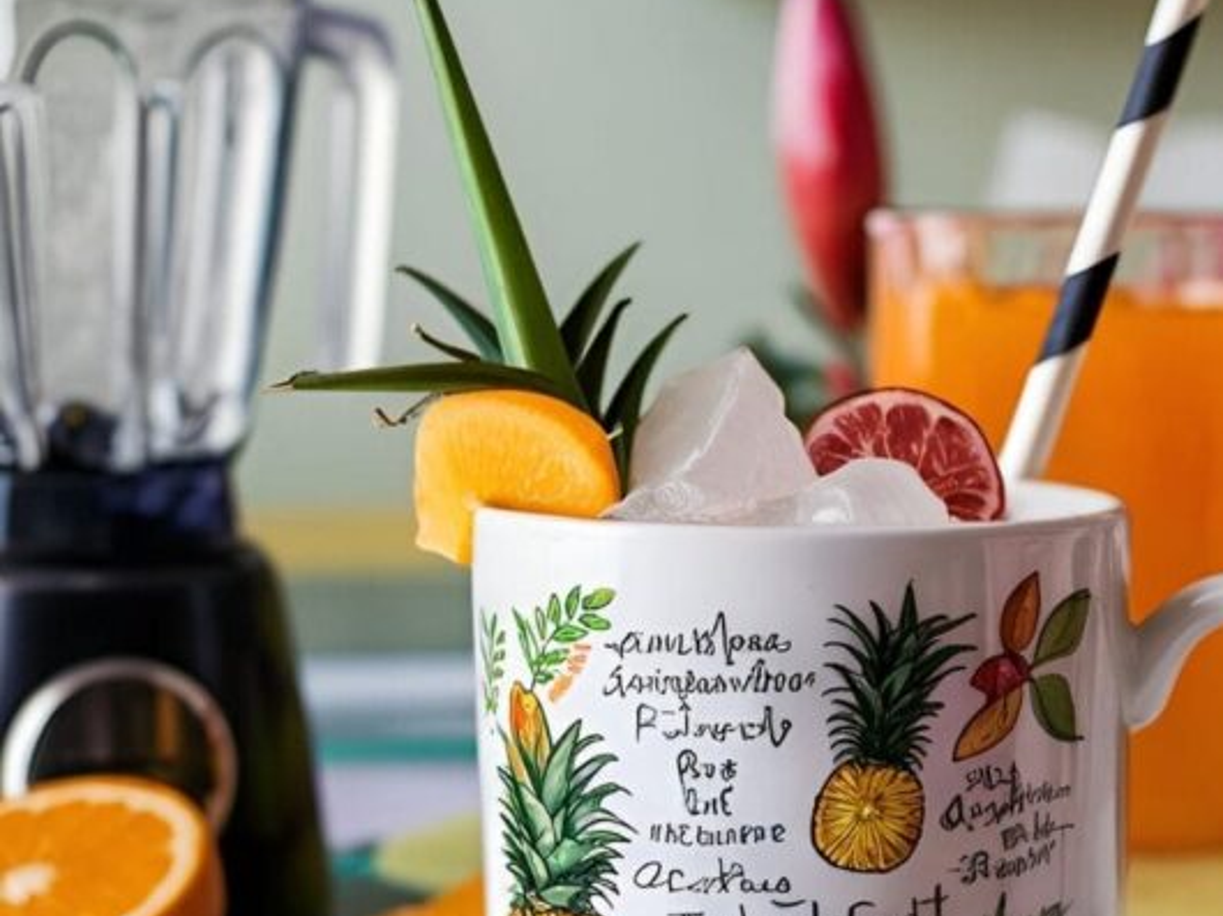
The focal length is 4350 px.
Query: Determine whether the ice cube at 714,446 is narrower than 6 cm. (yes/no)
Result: yes
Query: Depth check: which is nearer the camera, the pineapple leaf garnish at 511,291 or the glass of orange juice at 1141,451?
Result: pineapple leaf garnish
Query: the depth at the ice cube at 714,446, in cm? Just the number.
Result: 56.6
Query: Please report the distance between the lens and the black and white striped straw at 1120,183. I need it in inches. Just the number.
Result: 24.5
